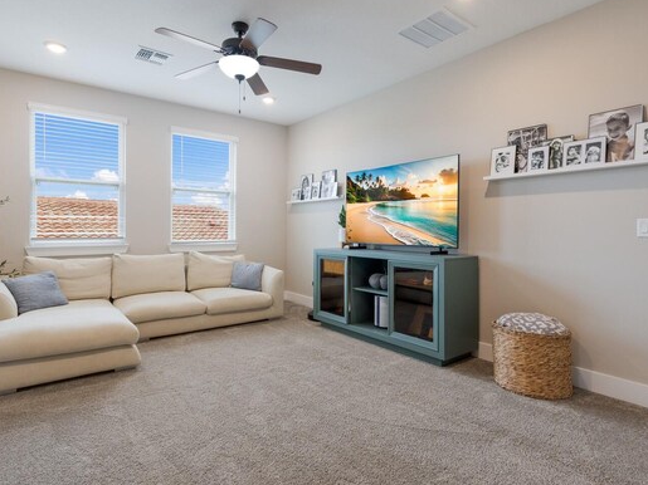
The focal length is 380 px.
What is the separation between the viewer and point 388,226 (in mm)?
3861

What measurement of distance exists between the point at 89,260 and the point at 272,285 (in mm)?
1996

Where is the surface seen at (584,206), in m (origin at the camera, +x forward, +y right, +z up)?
(2.75, 1.87, 0.26)

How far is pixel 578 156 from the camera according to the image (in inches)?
106

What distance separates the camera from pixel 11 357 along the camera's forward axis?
240cm

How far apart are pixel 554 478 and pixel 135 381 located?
2586 millimetres

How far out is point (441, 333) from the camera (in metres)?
3.07

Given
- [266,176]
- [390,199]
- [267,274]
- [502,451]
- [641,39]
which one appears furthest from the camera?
[266,176]

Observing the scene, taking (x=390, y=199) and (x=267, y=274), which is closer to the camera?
(x=390, y=199)

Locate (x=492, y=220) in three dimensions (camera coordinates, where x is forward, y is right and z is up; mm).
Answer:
(3298, 1456, 194)

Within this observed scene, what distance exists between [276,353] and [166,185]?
2.73 m

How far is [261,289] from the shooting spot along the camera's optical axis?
4549mm

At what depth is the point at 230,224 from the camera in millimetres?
5336

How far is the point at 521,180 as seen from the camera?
122 inches

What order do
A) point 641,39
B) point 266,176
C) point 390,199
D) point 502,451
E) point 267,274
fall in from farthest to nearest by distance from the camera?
point 266,176 > point 267,274 > point 390,199 > point 641,39 > point 502,451

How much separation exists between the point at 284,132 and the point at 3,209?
11.9 ft

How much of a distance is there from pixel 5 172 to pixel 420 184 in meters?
4.20

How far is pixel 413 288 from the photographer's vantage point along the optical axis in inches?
132

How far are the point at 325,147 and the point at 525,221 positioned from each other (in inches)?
111

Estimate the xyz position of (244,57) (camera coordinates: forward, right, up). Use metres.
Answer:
(2.66, -0.58, 1.34)

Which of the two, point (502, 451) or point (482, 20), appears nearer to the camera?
point (502, 451)

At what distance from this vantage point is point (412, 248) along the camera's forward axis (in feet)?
12.1

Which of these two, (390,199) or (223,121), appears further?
(223,121)
